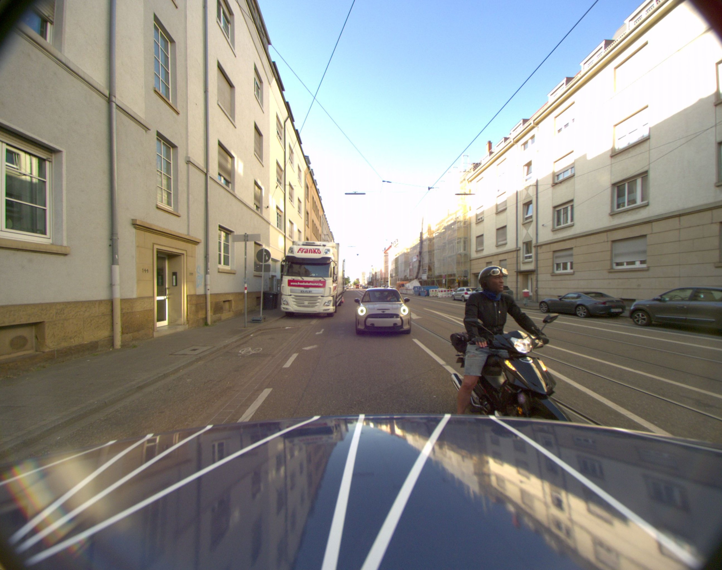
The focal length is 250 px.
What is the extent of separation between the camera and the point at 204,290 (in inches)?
353

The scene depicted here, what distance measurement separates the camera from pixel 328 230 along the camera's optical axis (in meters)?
59.2

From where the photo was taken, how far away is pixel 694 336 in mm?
8271

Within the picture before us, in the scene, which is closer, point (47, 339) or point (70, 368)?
point (47, 339)

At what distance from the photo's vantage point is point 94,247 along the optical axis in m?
5.20

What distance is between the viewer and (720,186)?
10.1 meters

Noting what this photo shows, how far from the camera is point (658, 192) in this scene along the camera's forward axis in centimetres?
1217

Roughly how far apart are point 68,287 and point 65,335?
0.89m

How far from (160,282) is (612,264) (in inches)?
842

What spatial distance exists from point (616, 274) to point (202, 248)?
2041 cm

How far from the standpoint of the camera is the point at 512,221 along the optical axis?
23.3 m

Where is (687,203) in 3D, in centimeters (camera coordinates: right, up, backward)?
(1427, 372, -1113)

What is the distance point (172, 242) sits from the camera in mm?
7368

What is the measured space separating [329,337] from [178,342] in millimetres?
4167

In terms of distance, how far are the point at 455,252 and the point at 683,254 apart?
23157 mm

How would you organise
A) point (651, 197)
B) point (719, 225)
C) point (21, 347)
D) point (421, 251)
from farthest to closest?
1. point (421, 251)
2. point (651, 197)
3. point (719, 225)
4. point (21, 347)

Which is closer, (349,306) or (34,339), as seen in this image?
(34,339)

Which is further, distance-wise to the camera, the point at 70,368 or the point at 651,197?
the point at 651,197

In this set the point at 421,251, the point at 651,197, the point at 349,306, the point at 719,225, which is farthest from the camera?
the point at 421,251

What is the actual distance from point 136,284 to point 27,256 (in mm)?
2185

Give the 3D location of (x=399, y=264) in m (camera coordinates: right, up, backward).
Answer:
(9.85, 6.13, -66.85)

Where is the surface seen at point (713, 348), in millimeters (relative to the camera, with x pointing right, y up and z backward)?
(9302, -1596, -6725)

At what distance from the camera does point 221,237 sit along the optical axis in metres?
10.6
